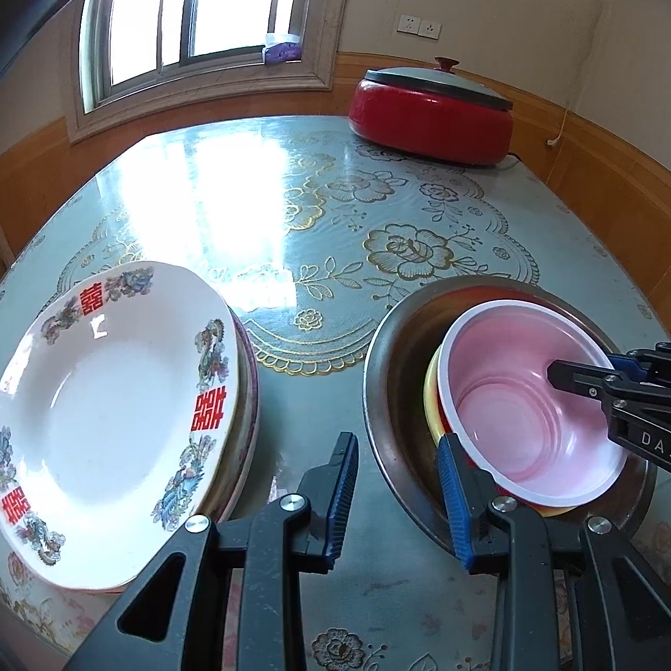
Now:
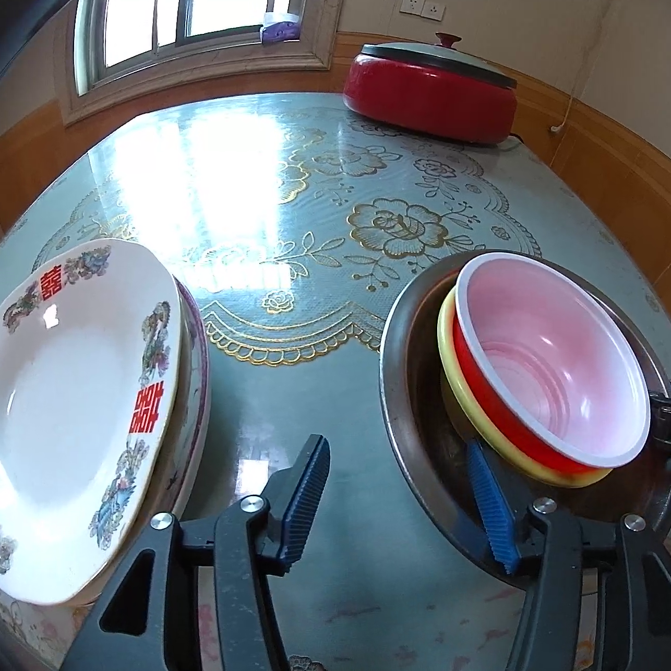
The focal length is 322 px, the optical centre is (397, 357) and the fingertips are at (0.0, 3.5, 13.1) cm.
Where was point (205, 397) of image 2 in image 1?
[257, 401]
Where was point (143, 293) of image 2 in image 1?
[193, 311]
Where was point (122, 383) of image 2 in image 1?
[175, 388]
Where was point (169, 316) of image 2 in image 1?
[224, 332]
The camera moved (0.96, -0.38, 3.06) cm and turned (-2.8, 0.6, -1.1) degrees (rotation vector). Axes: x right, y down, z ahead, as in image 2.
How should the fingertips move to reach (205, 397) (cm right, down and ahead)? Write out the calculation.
Match in image 1: (257, 401)
Lens distortion: too large to triangulate
Depth ~ 11.6 cm
Right of the camera ~ -8.0 cm
Down from the camera ~ 1.7 cm
Offset = (right, down, depth) - fingertips = (-8.0, 1.7, 11.6) - (0.0, 3.5, 13.1) = (-8.0, -1.8, -1.5) cm
Between the fingers? no
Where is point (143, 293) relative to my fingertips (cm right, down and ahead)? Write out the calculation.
Match in image 1: (193, 311)
Lens distortion: too large to triangulate
Depth ~ 11.9 cm
Right of the camera ~ -12.5 cm
Down from the camera ~ -3.1 cm
Offset = (right, down, depth) - fingertips = (-12.5, -3.1, 11.9) - (0.0, 3.5, 13.1) = (-12.5, -6.6, -1.2) cm
Between the fingers? no
